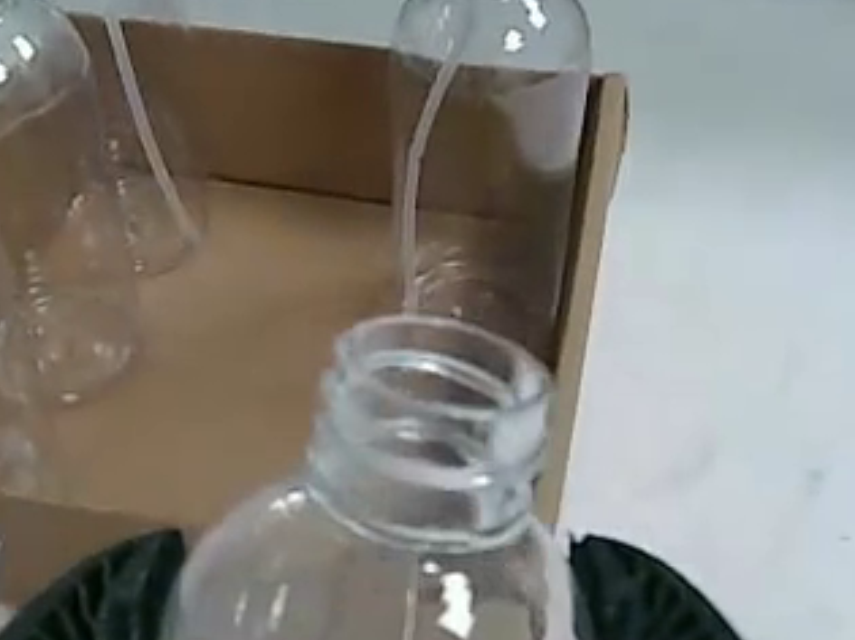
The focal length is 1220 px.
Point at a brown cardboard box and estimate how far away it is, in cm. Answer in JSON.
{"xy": [204, 421], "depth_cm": 29.3}
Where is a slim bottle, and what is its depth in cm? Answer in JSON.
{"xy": [489, 55], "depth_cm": 24.2}
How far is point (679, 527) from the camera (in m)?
0.273
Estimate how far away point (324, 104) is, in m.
0.327
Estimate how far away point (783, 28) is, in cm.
40.2
